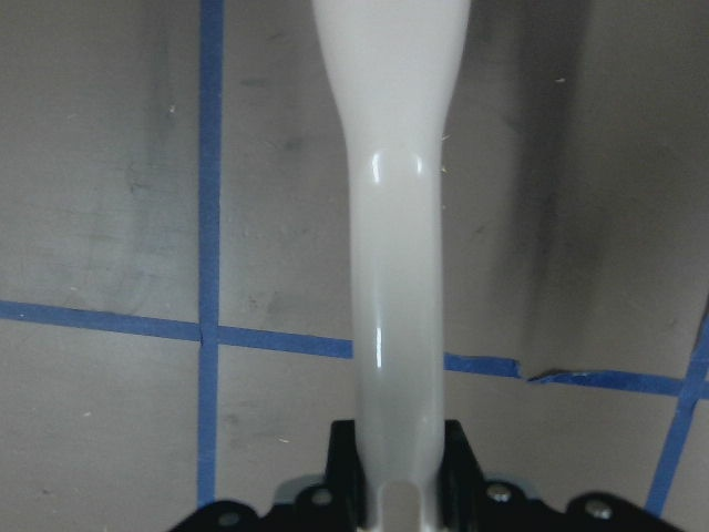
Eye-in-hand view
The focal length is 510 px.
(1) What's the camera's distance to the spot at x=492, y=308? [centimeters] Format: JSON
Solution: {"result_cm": 24.4}
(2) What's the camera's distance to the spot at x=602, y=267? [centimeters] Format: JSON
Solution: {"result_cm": 23.5}
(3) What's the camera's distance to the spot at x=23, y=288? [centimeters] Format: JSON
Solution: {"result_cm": 25.5}
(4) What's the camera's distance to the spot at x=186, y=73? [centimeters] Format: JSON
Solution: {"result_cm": 22.2}
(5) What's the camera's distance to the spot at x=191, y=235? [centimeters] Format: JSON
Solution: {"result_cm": 24.2}
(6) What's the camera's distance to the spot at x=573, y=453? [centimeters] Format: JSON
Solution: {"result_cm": 26.3}
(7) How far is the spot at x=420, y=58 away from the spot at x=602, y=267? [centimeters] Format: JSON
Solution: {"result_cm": 16.0}
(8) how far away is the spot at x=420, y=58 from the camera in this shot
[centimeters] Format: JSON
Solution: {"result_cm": 11.7}
